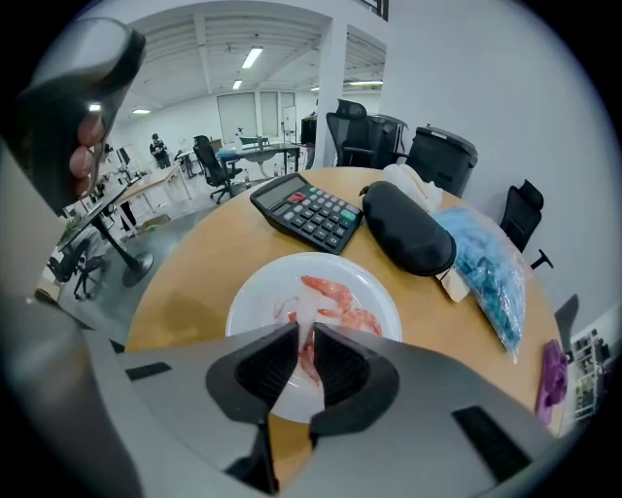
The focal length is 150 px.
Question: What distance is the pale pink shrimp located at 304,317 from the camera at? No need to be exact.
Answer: Its depth is about 12cm.

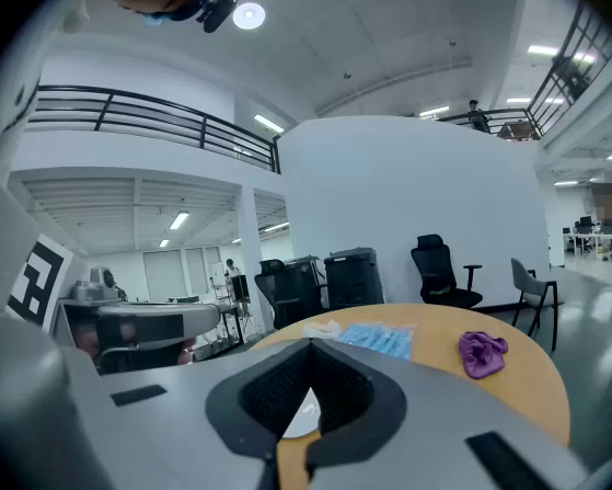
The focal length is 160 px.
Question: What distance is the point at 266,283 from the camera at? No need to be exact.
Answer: Its depth is about 169cm.

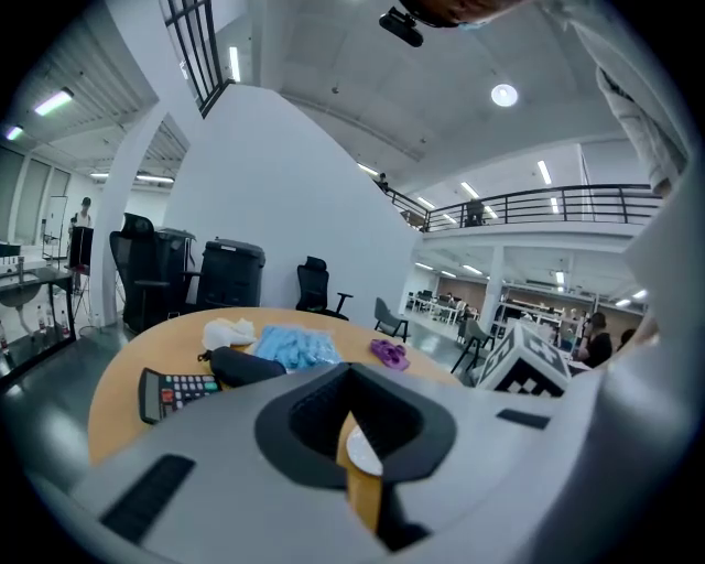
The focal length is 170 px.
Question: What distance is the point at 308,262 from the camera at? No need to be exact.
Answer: Its depth is about 216cm.

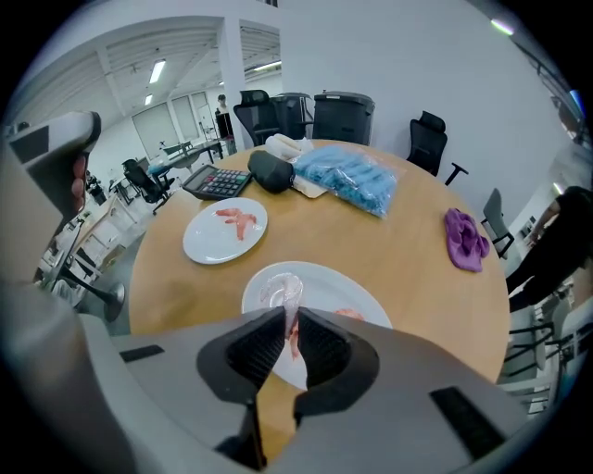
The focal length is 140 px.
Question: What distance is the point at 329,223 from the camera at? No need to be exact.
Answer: Its depth is about 23cm.

